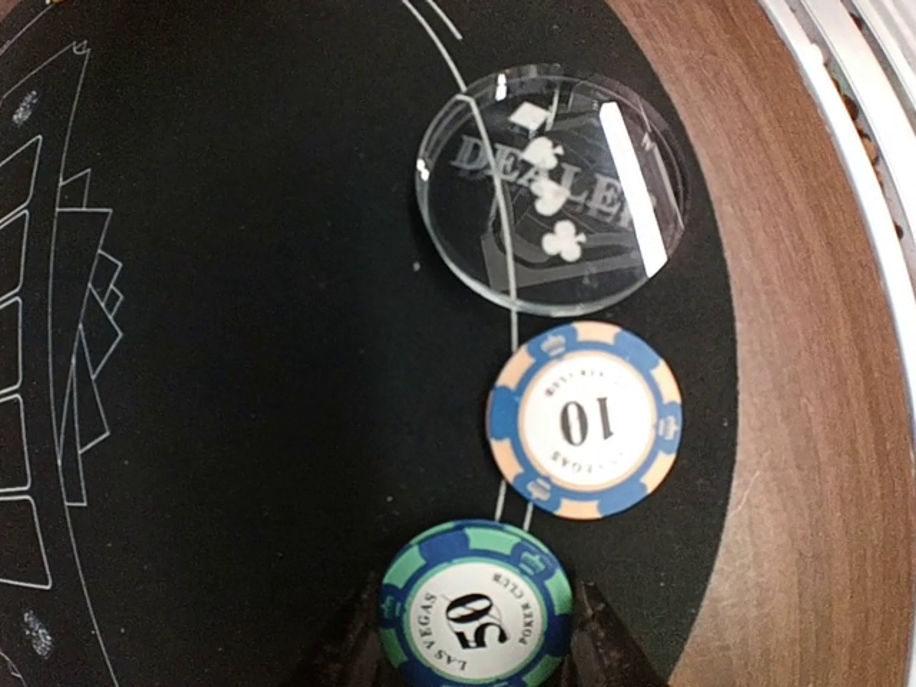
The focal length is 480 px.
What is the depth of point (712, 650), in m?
0.094
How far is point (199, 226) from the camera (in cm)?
11.4
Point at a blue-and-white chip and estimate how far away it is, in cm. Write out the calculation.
Pixel: (583, 408)
Endpoints: (526, 497), (645, 343)
Span in pixels = √((645 - 526)² + (497 - 343)²) = 195 px
Real span ≈ 3.9 cm
Distance = focal length · real span / span in pixels = 480 · 3.9 / 195 = 9.6 cm
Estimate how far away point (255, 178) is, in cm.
11.3
